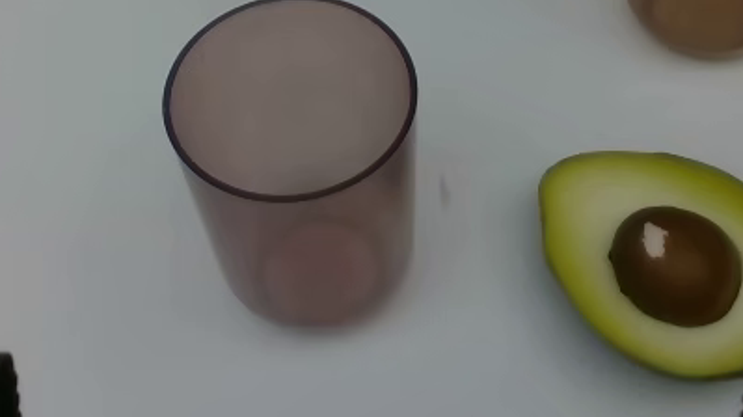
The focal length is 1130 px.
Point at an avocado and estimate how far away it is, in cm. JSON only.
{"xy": [678, 261], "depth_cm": 34.0}
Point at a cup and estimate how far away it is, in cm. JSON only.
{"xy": [289, 159], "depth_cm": 39.5}
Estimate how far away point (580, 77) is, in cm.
43.8
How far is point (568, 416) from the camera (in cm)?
36.2
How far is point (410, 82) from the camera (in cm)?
31.8
